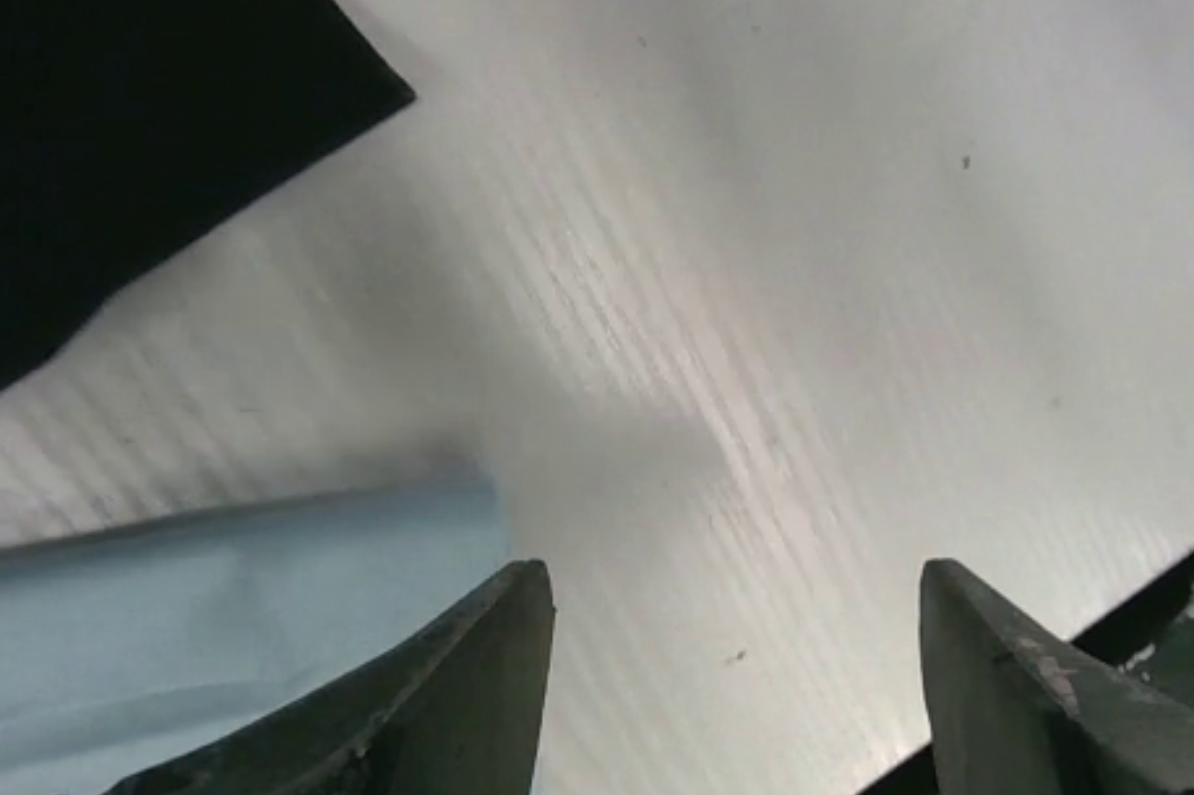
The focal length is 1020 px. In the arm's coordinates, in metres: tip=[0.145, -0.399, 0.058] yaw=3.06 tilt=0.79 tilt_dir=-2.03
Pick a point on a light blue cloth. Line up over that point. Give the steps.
Light blue cloth: at (61, 668)
Going straight down, the gripper lands at: (653, 522)
Offset right in the image ≈ -0.097 m
Offset up in the image ≈ -0.016 m
Image right, in the arm's axes = (cos(yaw), sin(yaw)) = (cos(3.06), sin(3.06)) = (-0.997, 0.082)
Image up, in the arm's axes = (-sin(yaw), cos(yaw)) = (-0.082, -0.997)
Move = offset right * image right + offset up * image up = -0.097 * (-0.997, 0.082) + (-0.016) * (-0.082, -0.997) = (0.098, 0.008) m
Target = tip + move = (0.145, -0.399) + (0.098, 0.008) = (0.243, -0.391) m
Distance to move = sqrt(0.098^2 + 0.008^2) = 0.098 m
Already lined up (within 0.02 m)? 0.098 >= 0.02, so no
